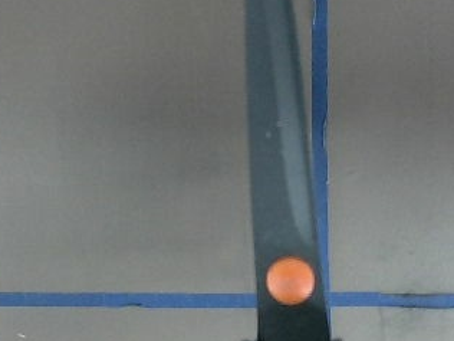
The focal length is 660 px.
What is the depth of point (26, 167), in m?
0.458
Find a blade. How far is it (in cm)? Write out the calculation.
Location: (293, 331)
Edges: (248, 128), (304, 124)
Apparent span = √((304 − 248)² + (128 − 124)²) = 56 px
Actual span ≈ 1.2 cm
Distance = focal length × actual span / apparent span = 660 × 1.2 / 56 = 14.1 cm
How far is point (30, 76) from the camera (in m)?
0.451
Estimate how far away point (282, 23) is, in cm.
14.4
